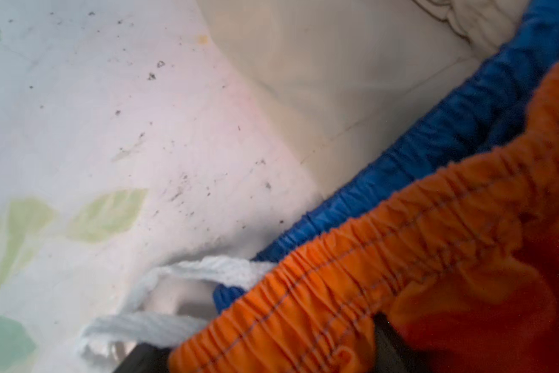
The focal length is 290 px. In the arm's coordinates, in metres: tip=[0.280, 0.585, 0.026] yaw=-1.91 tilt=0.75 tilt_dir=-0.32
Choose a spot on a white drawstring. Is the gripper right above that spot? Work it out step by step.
White drawstring: at (156, 327)
Going straight down, the gripper lands at: (259, 332)
Offset right in the picture ≈ -0.031 m
Offset up in the picture ≈ 0.003 m
Picture right, in the arm's axes = (cos(yaw), sin(yaw)) = (cos(-1.91), sin(-1.91)) = (-0.333, -0.943)
Picture up, in the arm's axes = (-sin(yaw), cos(yaw)) = (0.943, -0.333)
Move = offset right × picture right + offset up × picture up = -0.031 × (-0.333, -0.943) + 0.003 × (0.943, -0.333) = (0.013, 0.028) m
Goal = tip + move = (0.280, 0.585) + (0.013, 0.028) = (0.293, 0.613) m
Length of the move = √(0.013² + 0.028²) = 0.031 m
Lined up (within 0.02 m)? 0.031 ≥ 0.02, so no
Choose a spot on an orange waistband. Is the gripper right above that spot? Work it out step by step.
Orange waistband: at (422, 256)
Going straight down, the gripper lands at: (259, 332)
Offset right in the picture ≈ 0.047 m
Offset up in the picture ≈ 0.022 m
Picture right, in the arm's axes = (cos(yaw), sin(yaw)) = (cos(-1.91), sin(-1.91)) = (-0.333, -0.943)
Picture up, in the arm's axes = (-sin(yaw), cos(yaw)) = (0.943, -0.333)
Move = offset right × picture right + offset up × picture up = 0.047 × (-0.333, -0.943) + 0.022 × (0.943, -0.333) = (0.005, -0.052) m
Goal = tip + move = (0.280, 0.585) + (0.005, -0.052) = (0.285, 0.533) m
Length of the move = √(0.005² + (-0.052)²) = 0.052 m
Lined up (within 0.02 m)? 0.052 ≥ 0.02, so no
